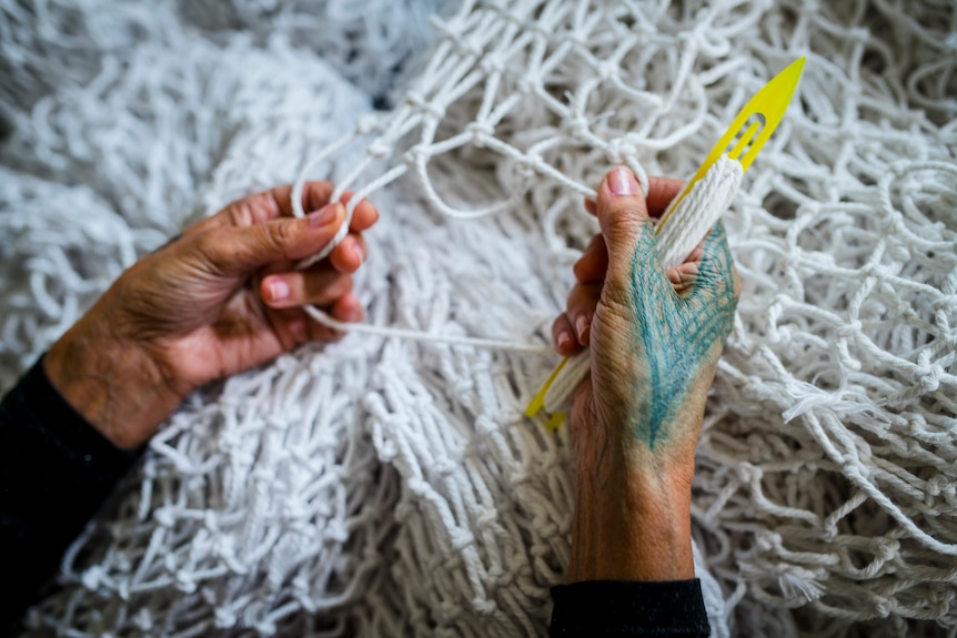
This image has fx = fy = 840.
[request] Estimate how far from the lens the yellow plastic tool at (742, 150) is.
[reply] 38.2 cm or so.
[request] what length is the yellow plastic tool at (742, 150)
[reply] Approximately 19.5 cm.
